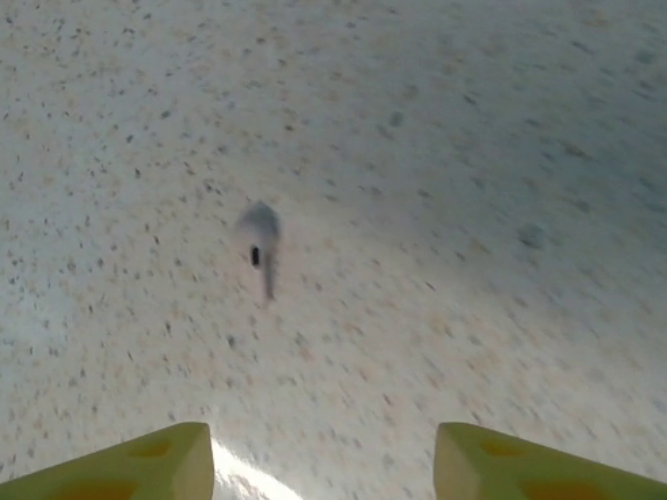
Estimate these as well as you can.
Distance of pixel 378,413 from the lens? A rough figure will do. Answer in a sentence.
In camera coordinates, pixel 378,413 has a depth of 0.19 meters.

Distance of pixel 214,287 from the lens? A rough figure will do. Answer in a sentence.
In camera coordinates, pixel 214,287 has a depth of 0.21 meters.

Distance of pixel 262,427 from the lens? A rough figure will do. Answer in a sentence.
In camera coordinates, pixel 262,427 has a depth of 0.20 meters.

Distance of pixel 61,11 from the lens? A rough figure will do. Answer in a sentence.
In camera coordinates, pixel 61,11 has a depth of 0.23 meters.

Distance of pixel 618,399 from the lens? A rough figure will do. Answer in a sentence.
In camera coordinates, pixel 618,399 has a depth of 0.18 meters.

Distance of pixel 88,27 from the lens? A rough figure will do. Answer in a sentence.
In camera coordinates, pixel 88,27 has a depth of 0.23 meters.

